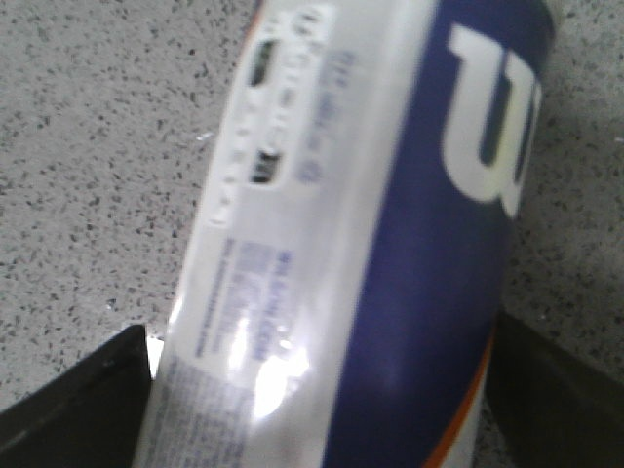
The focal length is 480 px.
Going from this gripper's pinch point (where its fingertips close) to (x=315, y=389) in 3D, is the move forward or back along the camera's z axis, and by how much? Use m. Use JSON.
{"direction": "back", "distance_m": 0.038}

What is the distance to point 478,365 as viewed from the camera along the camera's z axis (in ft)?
0.29

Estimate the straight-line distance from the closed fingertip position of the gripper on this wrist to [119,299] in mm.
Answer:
82

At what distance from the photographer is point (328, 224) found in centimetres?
8.2

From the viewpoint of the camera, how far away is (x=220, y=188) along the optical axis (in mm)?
90

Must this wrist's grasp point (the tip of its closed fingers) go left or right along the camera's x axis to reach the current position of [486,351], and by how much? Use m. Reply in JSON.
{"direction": "right", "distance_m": 0.030}

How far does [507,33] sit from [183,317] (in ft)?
0.26

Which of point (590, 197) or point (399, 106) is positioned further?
point (590, 197)

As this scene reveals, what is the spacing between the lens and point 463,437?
0.09 m

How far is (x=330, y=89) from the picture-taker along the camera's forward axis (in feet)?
0.28

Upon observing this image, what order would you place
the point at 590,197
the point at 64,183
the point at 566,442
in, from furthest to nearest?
1. the point at 64,183
2. the point at 590,197
3. the point at 566,442

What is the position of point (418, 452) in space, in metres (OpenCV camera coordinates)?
(0.018, 0.039, 0.081)

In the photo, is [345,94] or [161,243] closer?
[345,94]

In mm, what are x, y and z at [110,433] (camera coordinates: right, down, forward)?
(-38, 40, 92)

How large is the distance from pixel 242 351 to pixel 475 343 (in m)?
0.04

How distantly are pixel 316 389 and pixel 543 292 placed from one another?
0.10 meters

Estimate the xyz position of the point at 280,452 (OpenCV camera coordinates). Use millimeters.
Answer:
(-5, 37, 78)

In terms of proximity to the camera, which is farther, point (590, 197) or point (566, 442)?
point (590, 197)

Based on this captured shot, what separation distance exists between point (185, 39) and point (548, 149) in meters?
0.13

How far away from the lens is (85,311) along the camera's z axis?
0.17m

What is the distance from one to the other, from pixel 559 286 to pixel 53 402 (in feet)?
0.44

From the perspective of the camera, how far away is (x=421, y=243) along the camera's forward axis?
0.267 feet

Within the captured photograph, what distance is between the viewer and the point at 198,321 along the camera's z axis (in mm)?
87

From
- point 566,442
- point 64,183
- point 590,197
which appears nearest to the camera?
point 566,442

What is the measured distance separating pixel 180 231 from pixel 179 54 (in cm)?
6.5

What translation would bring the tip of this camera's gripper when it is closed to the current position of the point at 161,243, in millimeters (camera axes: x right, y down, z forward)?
(-54, -25, 48)

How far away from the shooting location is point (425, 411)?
8.2 centimetres
